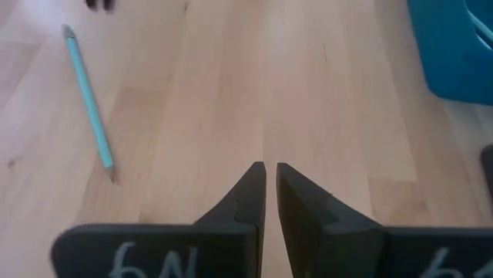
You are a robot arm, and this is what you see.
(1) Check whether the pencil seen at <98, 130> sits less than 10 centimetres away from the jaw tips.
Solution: Nope
